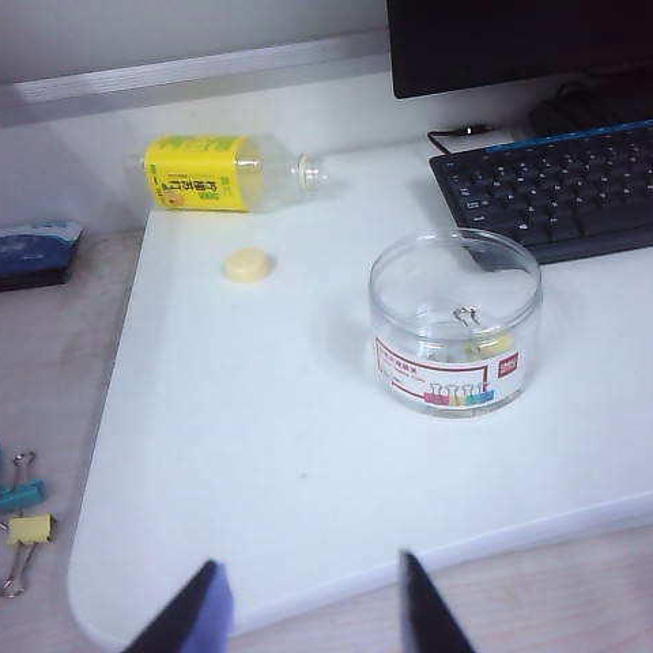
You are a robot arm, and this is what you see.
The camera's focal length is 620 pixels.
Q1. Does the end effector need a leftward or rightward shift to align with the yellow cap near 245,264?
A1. My answer: left.

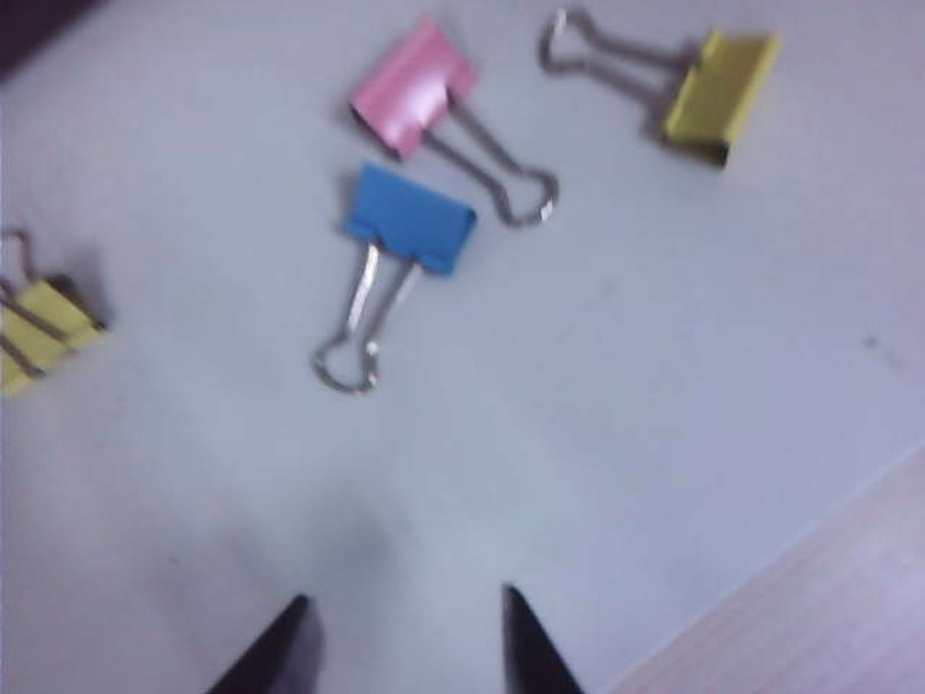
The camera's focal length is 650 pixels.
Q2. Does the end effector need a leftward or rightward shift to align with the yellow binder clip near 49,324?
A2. My answer: left.

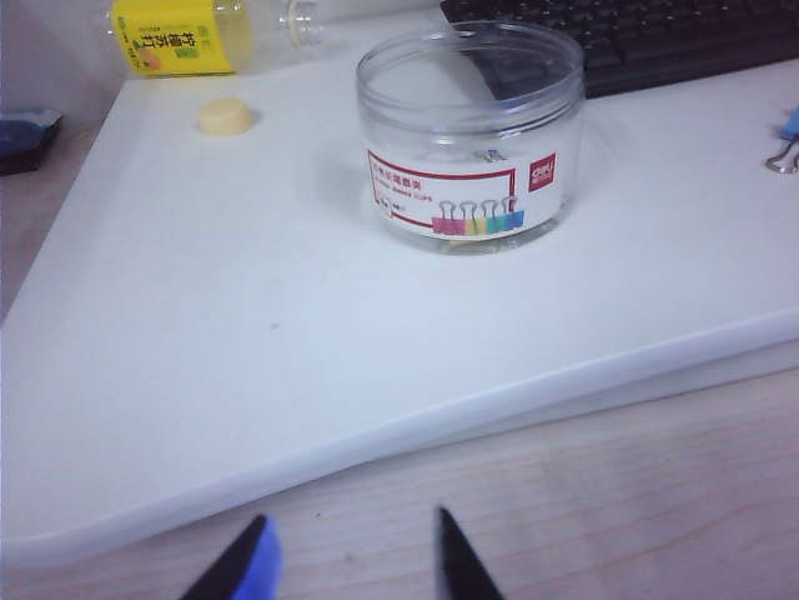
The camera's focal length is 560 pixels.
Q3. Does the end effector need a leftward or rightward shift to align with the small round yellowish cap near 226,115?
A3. My answer: left.

